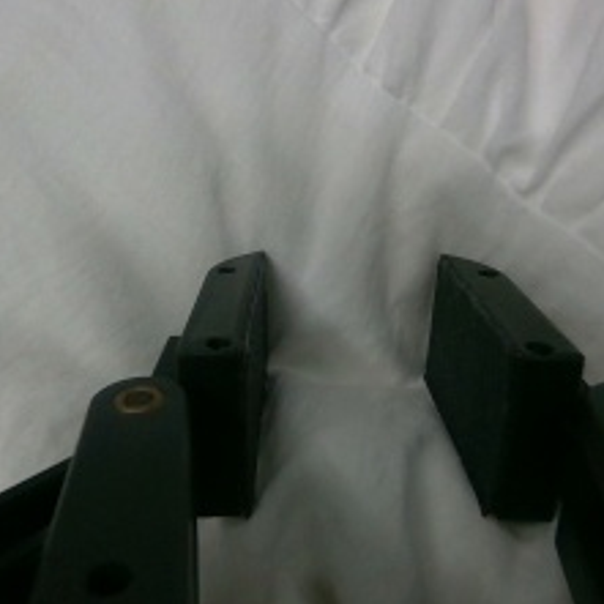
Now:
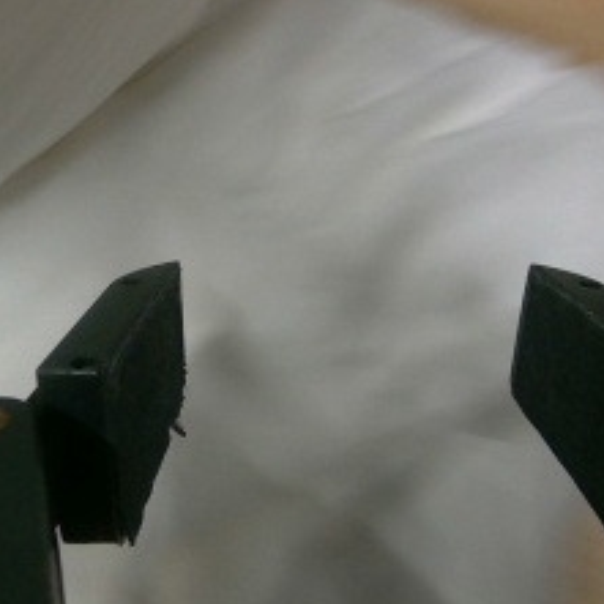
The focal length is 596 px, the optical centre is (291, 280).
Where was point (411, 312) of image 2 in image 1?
[250, 94]
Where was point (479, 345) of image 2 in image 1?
[314, 112]
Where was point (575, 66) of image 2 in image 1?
out of view
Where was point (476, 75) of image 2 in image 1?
out of view
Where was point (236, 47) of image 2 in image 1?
out of view
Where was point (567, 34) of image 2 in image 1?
out of view
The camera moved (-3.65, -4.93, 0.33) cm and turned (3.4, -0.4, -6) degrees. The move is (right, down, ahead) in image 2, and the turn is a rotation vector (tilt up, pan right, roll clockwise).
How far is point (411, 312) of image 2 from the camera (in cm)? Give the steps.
Same point in image 1: (250, 94)
Lens distortion: small
With the camera's turn undone = (250, 94) rotated by (-3.4, 0.4, 6) degrees = (272, 129)
Parallax in y = 129 - 312 = -183 px
Pixels from centre = 129 - 280 = -151 px
Depth = (focal length * move down - pixels from centre * move ahead) / parallax = (596 * (-4.93) - (-151) * 0.33) / (-183) = (-2938.28 - (-49.83)) / (-183) = -2888.45 / (-183) = 15.8 cm
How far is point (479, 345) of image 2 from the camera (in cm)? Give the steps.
Same point in image 1: (314, 112)
Lens distortion: small
With the camera's turn undone = (314, 112) rotated by (-3.4, 0.4, 6) degrees = (333, 153)
Parallax in y = 153 - 345 = -192 px
Pixels from centre = 153 - 280 = -127 px
Depth = (focal length * move down - pixels from centre * move ahead) / parallax = (596 * (-4.93) - (-127) * 0.33) / (-192) = (-2938.28 - (-41.91)) / (-192) = -2896.37 / (-192) = 15.1 cm
